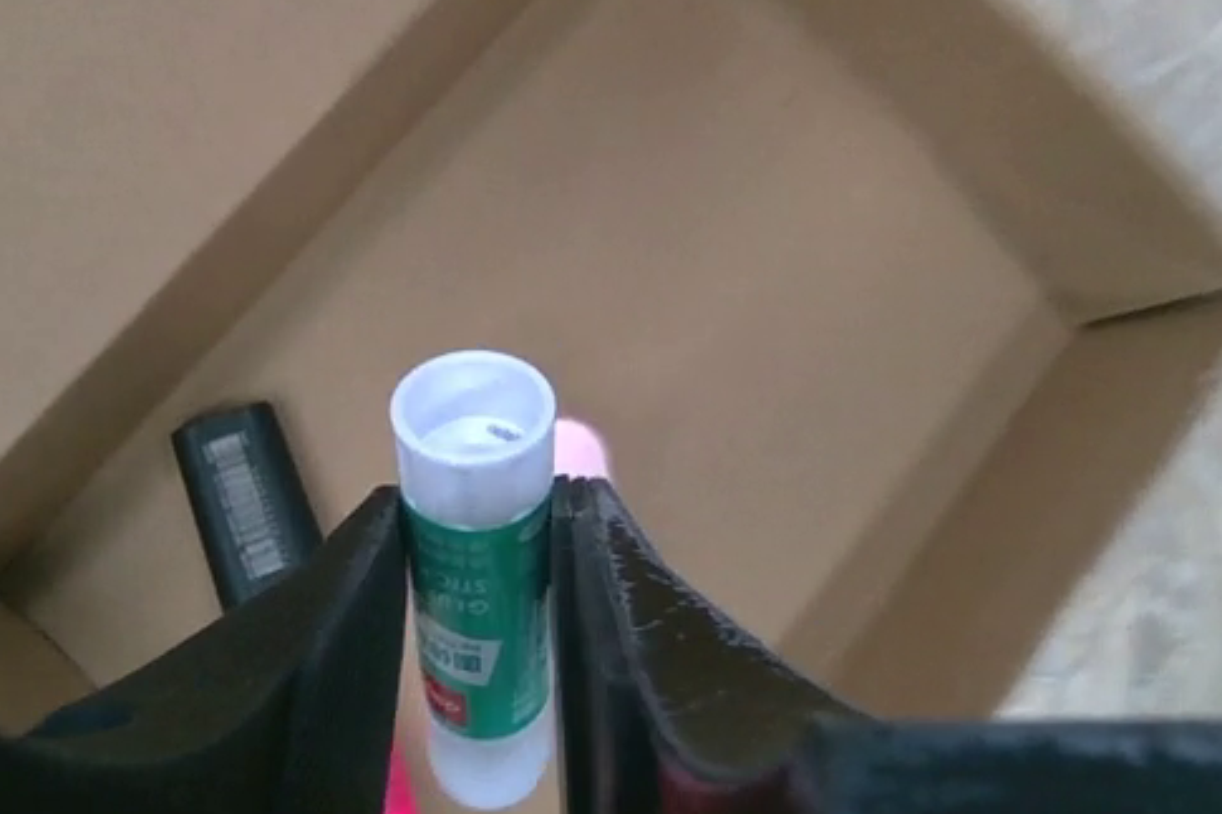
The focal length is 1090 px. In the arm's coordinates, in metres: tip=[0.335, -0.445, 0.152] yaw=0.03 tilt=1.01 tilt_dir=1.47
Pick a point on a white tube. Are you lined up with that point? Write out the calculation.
White tube: pixel (474, 447)
Going straight down, the gripper lands at: (497, 492)
Offset right in the image ≈ -0.006 m
Offset up in the image ≈ 0.005 m
Image right, in the arm's axes = (cos(yaw), sin(yaw)) = (cos(0.03), sin(0.03)) = (1.000, 0.030)
Image up, in the arm's axes = (-sin(yaw), cos(yaw)) = (-0.030, 1.000)
Move = offset right × image right + offset up × image up = -0.006 × (1.000, 0.030) + 0.005 × (-0.030, 1.000) = (-0.006, 0.005) m
New position = tip + move = (0.335, -0.445) + (-0.006, 0.005) = (0.329, -0.440) m
Distance to move = √((-0.006)² + 0.005²) = 0.008 m
Lined up (within 0.02 m)? 0.008 < 0.02, so yes
